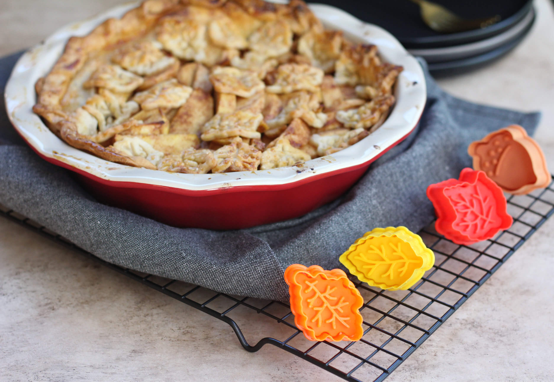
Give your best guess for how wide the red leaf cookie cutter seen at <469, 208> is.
5.7 centimeters.
